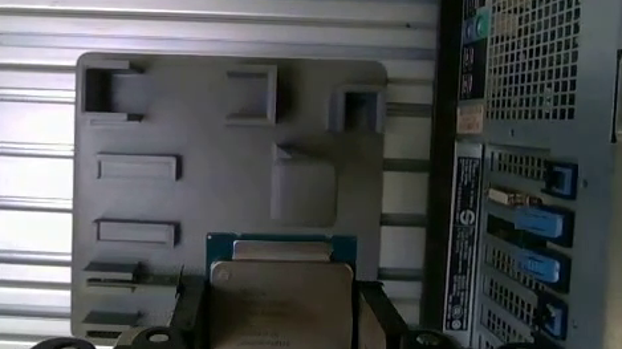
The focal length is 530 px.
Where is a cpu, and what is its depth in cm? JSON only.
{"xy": [280, 320], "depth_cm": 15.6}
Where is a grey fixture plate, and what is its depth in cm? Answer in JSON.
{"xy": [214, 149], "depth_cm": 36.8}
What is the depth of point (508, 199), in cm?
30.9
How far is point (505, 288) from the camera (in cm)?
31.6
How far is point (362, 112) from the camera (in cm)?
35.0
